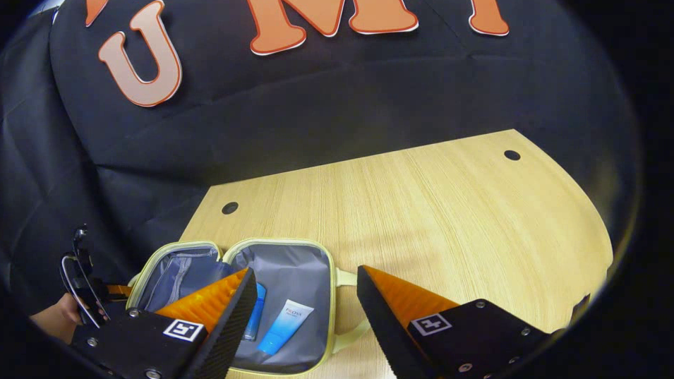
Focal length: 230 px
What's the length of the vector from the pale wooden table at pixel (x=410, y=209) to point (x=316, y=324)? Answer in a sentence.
It comes to 31.7 centimetres.
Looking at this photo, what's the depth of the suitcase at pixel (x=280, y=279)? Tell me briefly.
Approximately 38.6 centimetres.
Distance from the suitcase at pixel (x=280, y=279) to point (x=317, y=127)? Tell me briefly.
Looks like 40.2 centimetres.
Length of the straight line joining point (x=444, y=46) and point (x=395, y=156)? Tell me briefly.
About 36.3 centimetres, straight-line.
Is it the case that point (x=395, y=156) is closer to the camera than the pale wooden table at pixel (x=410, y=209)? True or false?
False
